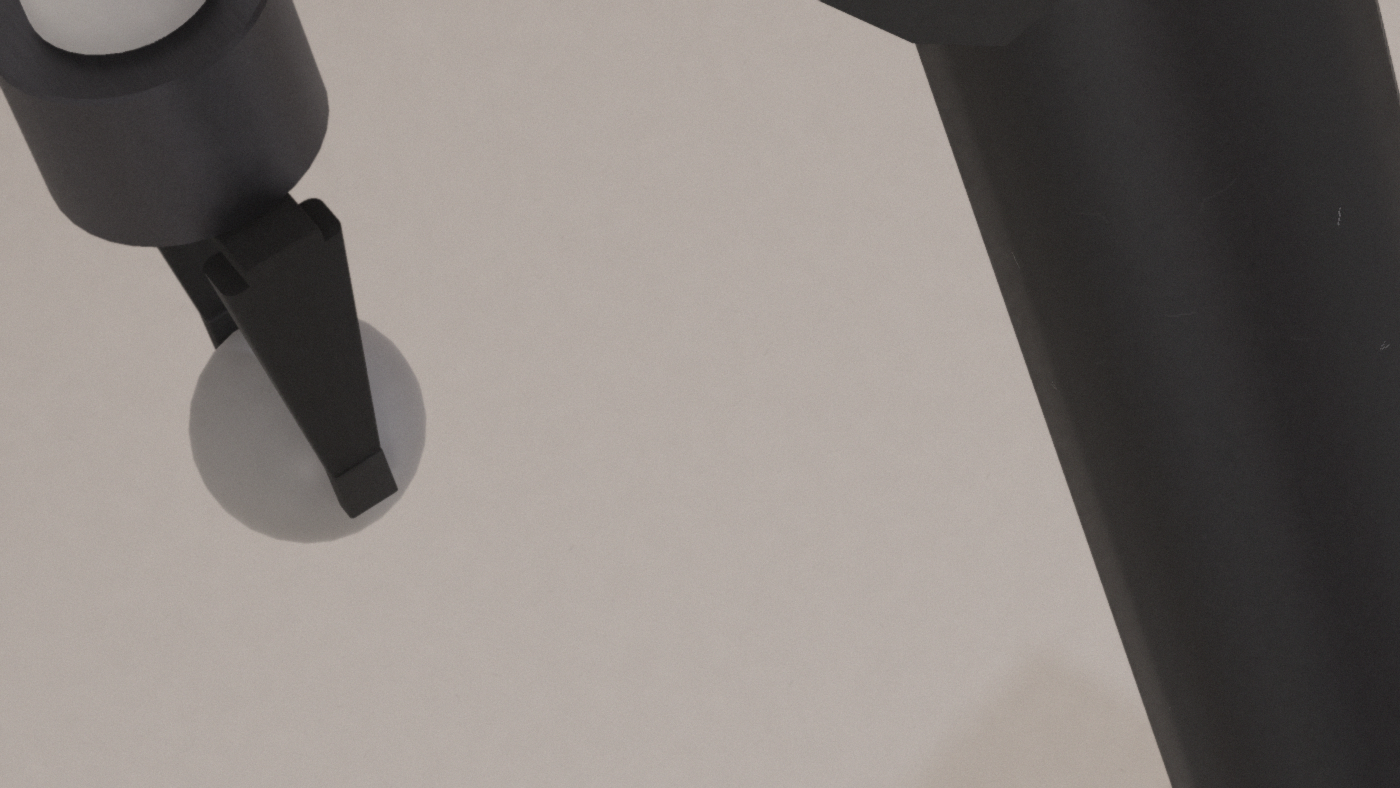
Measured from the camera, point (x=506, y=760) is 2207 millimetres away.
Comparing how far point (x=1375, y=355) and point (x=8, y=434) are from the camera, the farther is point (x=8, y=434).
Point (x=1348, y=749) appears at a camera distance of 775 millimetres.
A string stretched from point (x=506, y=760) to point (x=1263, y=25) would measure 1591 millimetres.
